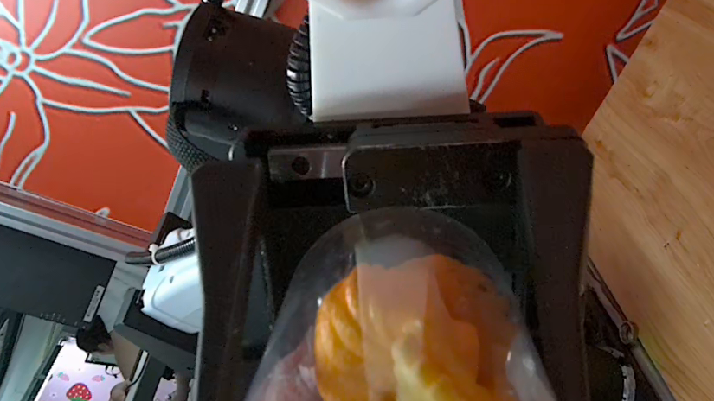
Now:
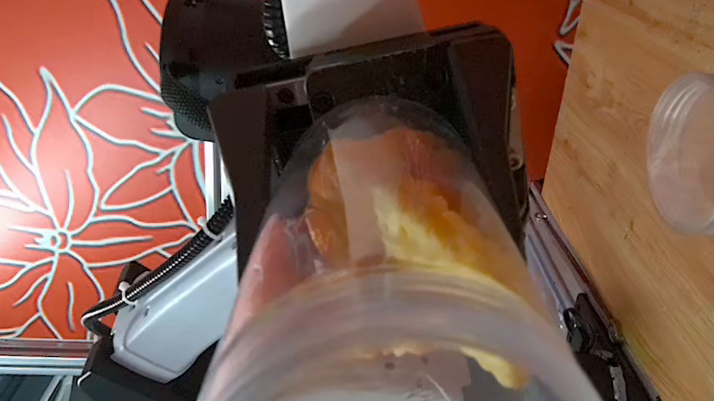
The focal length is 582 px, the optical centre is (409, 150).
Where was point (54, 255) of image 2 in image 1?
[5, 75]
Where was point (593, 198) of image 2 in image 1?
[626, 201]
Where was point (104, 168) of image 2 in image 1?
out of view
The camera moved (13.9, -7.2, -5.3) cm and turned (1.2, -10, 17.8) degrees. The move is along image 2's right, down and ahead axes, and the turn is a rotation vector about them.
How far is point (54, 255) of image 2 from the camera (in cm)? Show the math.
Match in image 1: (5, 75)
Lens distortion: small
With the camera's turn undone = (5, 75) rotated by (-1.2, 10, -17.8) degrees = (138, 194)
Disparity in x = 138 − 54 = 84 px
Pixels from centre = 138 − 409 = -271 px
Depth = (focal length × move right − pixels from centre × move ahead) / disparity = (582 × 13.9 − (-271) × (-5.3)) / 84 = (8089.8 − 1436.3) / 84 = 6653.5 / 84 = 79.2 cm
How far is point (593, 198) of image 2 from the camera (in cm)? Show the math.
Match in image 1: (626, 201)
Lens distortion: small
With the camera's turn undone = (626, 201) rotated by (-1.2, 10, -17.8) degrees = (758, 127)
Disparity in x = 758 − 593 = 165 px
Pixels from centre = 758 − 409 = 349 px
Depth = (focal length × move right − pixels from centre × move ahead) / disparity = (582 × 13.9 − 349 × (-5.3)) / 165 = (8089.8 − (-1849.7)) / 165 = 9939.5 / 165 = 60.2 cm
